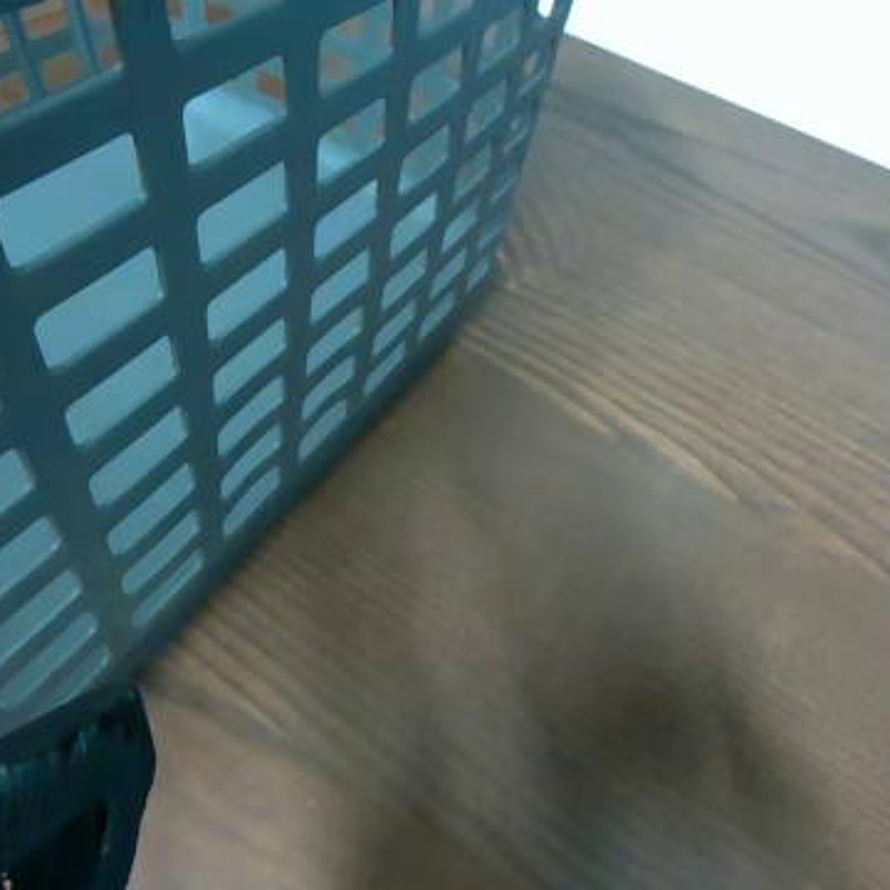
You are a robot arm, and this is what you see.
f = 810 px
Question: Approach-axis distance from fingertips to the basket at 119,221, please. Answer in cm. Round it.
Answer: 6 cm

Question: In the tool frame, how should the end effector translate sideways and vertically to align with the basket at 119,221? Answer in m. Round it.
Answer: Left by 0.07 m, up by 0.05 m

